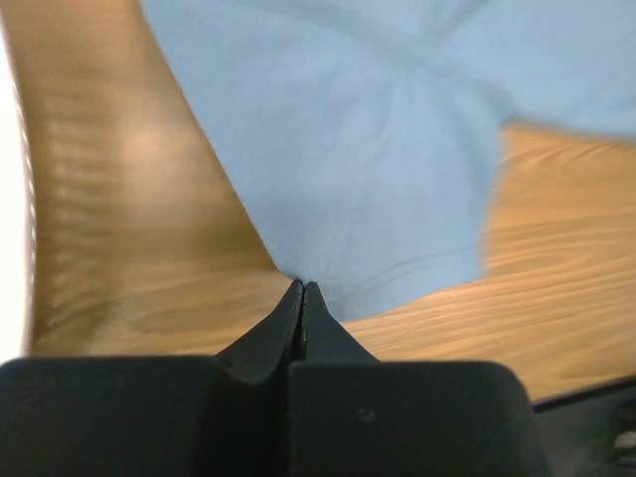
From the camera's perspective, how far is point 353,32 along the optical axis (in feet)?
0.754

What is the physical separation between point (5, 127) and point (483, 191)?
28.1cm

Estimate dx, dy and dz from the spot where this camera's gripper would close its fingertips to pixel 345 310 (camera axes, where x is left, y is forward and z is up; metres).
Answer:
(-0.022, 0.102, -0.025)

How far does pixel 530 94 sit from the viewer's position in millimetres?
276

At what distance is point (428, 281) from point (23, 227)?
0.239 m

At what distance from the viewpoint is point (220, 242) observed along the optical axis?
228 millimetres

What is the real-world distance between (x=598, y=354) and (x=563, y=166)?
0.544 feet

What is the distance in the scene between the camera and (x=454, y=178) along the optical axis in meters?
0.262

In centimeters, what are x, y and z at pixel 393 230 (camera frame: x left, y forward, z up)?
(-4.7, 25.4, 0.9)

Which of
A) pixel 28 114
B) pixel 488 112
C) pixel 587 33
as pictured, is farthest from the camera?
pixel 587 33

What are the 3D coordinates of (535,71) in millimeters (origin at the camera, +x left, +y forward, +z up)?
(-154, 276, 123)

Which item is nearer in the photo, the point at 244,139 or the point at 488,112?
the point at 244,139

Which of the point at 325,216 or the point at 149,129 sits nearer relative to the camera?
the point at 149,129

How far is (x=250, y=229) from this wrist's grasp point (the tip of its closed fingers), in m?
0.094

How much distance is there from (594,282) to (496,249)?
10.7cm

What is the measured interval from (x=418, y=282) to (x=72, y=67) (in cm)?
23.7

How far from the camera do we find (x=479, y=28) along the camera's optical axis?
0.841 feet

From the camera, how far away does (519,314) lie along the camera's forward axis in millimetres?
299

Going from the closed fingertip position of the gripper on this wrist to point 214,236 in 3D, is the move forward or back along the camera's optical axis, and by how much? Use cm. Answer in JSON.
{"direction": "forward", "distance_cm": 7.7}

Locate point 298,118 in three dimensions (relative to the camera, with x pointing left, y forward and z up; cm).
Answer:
(1.3, 22.6, 7.2)

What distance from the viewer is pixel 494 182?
275 millimetres

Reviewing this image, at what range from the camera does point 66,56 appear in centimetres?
19.5

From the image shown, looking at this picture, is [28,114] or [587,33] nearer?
[28,114]

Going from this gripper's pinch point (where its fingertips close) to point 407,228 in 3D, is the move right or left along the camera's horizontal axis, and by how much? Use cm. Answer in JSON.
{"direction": "right", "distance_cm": 6.4}

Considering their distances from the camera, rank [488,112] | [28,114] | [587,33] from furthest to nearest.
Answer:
[587,33]
[488,112]
[28,114]

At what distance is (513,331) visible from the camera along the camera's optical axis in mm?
299

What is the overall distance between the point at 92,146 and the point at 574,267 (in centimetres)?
35.0
